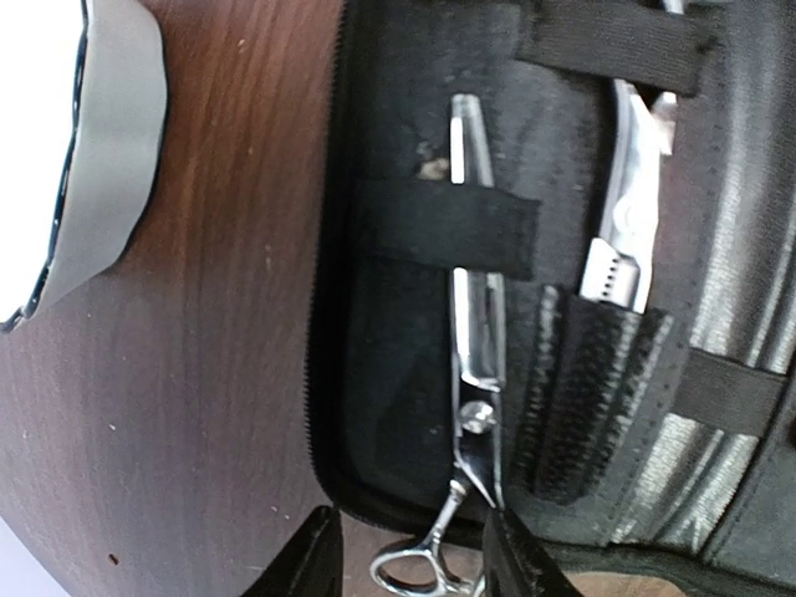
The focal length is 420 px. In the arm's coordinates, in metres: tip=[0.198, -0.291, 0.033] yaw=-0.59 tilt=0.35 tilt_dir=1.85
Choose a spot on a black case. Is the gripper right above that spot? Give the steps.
Black case: pixel (601, 373)
Going straight down, the gripper lands at: (430, 488)
Offset right in the picture ≈ 0.040 m
Offset up in the picture ≈ 0.039 m
Picture right, in the arm's axes = (cos(yaw), sin(yaw)) = (cos(-0.59), sin(-0.59)) = (0.831, -0.556)
Picture up, in the arm's axes = (-sin(yaw), cos(yaw)) = (0.556, 0.831)
Move = offset right × picture right + offset up × picture up = 0.040 × (0.831, -0.556) + 0.039 × (0.556, 0.831) = (0.055, 0.010) m
New position = tip + move = (0.198, -0.291) + (0.055, 0.010) = (0.253, -0.281) m
Length of the move = √(0.055² + 0.010²) = 0.056 m
Lined up (within 0.02 m)? 0.056 ≥ 0.02, so no
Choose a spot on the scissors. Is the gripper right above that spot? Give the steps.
Scissors: pixel (476, 291)
Going straight down, the gripper lands at: (430, 488)
Offset right in the picture ≈ 0.010 m
Offset up in the picture ≈ 0.056 m
Picture right, in the arm's axes = (cos(yaw), sin(yaw)) = (cos(-0.59), sin(-0.59)) = (0.831, -0.556)
Picture up, in the arm's axes = (-sin(yaw), cos(yaw)) = (0.556, 0.831)
Move = offset right × picture right + offset up × picture up = 0.010 × (0.831, -0.556) + 0.056 × (0.556, 0.831) = (0.039, 0.041) m
New position = tip + move = (0.198, -0.291) + (0.039, 0.041) = (0.237, -0.250) m
Length of the move = √(0.039² + 0.041²) = 0.057 m
Lined up (within 0.02 m)? 0.057 ≥ 0.02, so no
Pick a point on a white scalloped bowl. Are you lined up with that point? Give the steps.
White scalloped bowl: pixel (83, 71)
Going straight down, the gripper lands at: (430, 488)
Offset right in the picture ≈ -0.074 m
Offset up in the picture ≈ 0.113 m
Picture right, in the arm's axes = (cos(yaw), sin(yaw)) = (cos(-0.59), sin(-0.59)) = (0.831, -0.556)
Picture up, in the arm's axes = (-sin(yaw), cos(yaw)) = (0.556, 0.831)
Move = offset right × picture right + offset up × picture up = -0.074 × (0.831, -0.556) + 0.113 × (0.556, 0.831) = (0.001, 0.135) m
New position = tip + move = (0.198, -0.291) + (0.001, 0.135) = (0.199, -0.156) m
Length of the move = √(0.001² + 0.135²) = 0.135 m
Lined up (within 0.02 m)? 0.135 ≥ 0.02, so no
